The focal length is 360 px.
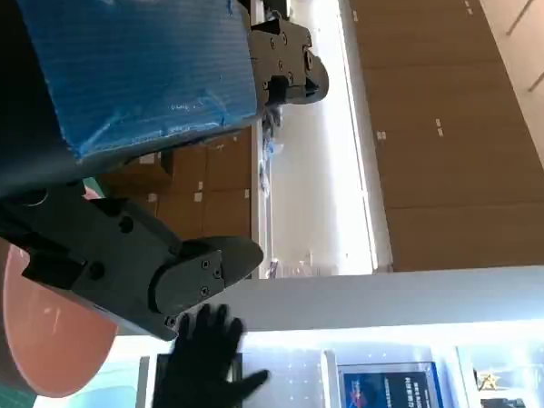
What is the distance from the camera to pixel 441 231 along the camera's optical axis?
161.9 centimetres

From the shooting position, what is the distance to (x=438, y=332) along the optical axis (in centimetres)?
90.5

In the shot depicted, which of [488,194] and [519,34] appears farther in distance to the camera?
[519,34]

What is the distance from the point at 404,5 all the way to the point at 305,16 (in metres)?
0.784

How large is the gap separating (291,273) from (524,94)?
191.1 centimetres

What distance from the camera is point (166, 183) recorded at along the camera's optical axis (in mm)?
1952

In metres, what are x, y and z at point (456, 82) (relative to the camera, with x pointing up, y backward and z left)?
(0.669, -1.953, -1.013)

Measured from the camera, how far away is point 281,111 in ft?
7.806

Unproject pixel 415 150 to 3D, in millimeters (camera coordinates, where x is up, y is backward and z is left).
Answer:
(271, -1805, -726)

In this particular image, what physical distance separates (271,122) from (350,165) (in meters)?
0.585

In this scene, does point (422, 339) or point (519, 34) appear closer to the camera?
point (422, 339)

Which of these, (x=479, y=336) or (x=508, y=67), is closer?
(x=479, y=336)

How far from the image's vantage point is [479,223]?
1.618m

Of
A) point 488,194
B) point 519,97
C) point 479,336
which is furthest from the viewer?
point 519,97

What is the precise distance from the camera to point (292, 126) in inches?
91.67

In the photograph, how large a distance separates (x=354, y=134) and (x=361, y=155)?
0.176 meters

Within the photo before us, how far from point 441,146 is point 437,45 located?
2.295 ft

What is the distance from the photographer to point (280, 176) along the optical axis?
7.181ft

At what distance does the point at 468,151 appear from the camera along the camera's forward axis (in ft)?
5.819

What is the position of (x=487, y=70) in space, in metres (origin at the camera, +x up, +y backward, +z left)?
(0.740, -1.969, -1.193)

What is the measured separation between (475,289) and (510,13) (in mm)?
2606

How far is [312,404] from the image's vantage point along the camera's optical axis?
0.999 metres

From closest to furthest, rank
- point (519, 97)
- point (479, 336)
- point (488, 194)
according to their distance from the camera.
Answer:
point (479, 336)
point (488, 194)
point (519, 97)
